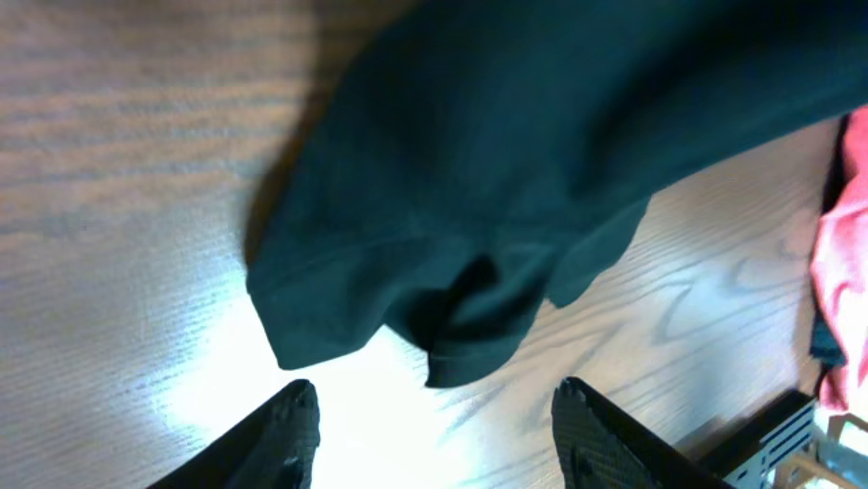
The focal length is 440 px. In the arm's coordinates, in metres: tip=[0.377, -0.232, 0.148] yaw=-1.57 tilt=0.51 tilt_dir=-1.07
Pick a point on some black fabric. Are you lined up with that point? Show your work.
Black fabric: pixel (525, 110)
Where the gripper would land: (308, 255)
Error right in the picture ~ 0.112 m
Error up in the picture ~ 0.074 m
Picture right, in the arm's axes = (cos(yaw), sin(yaw)) = (cos(-1.57), sin(-1.57)) = (0.001, -1.000)
Picture up, in the arm's axes = (-sin(yaw), cos(yaw)) = (1.000, 0.001)
Move = error right * picture right + error up * picture up = 0.112 * (0.001, -1.000) + 0.074 * (1.000, 0.001) = (0.074, -0.112) m
New position = tip + move = (0.377, -0.232) + (0.074, -0.112) = (0.451, -0.344) m
Length of the move = sqrt(0.074**2 + (-0.112)**2) = 0.134 m
Lined up (within 0.02 m)? 0.134 >= 0.02, so no
